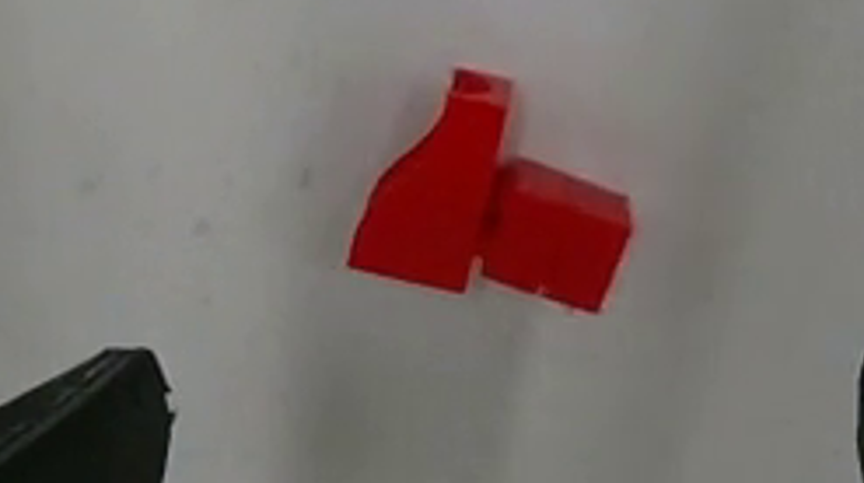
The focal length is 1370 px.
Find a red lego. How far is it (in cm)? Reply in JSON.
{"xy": [557, 236], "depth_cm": 21.1}
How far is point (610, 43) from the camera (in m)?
0.214
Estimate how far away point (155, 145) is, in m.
0.221
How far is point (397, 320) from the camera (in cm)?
23.2
